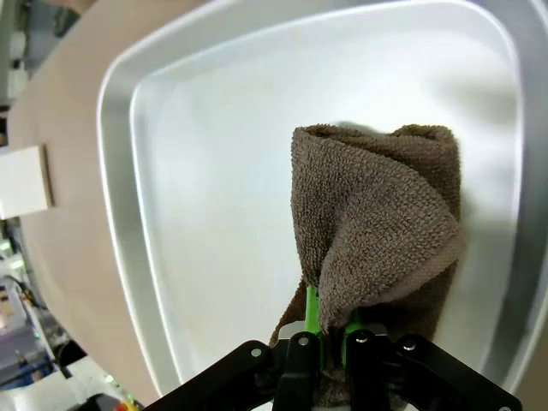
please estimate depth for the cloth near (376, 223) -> Estimated at 10.5 centimeters.
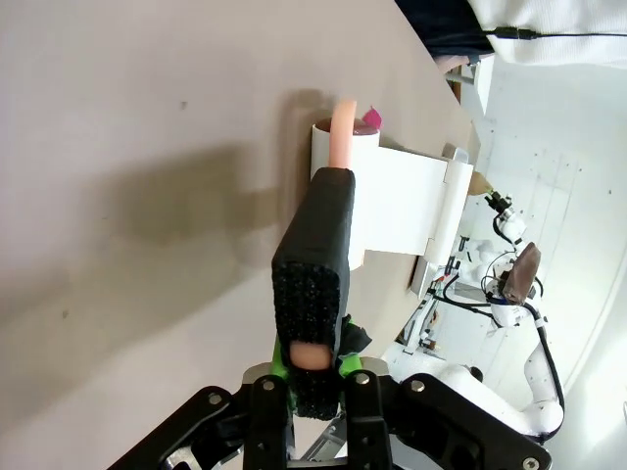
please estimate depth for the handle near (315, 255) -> Estimated at 10.3 centimeters.
